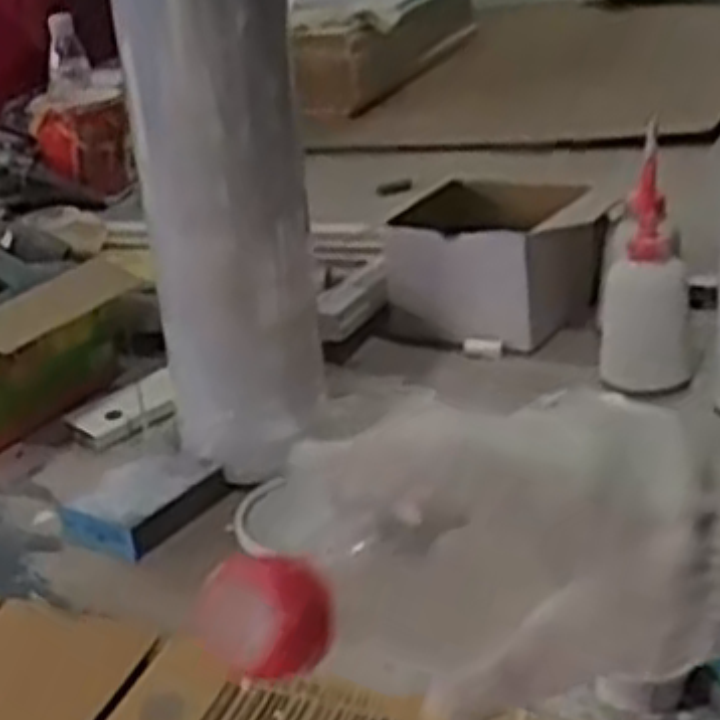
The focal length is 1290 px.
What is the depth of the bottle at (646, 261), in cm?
95.8
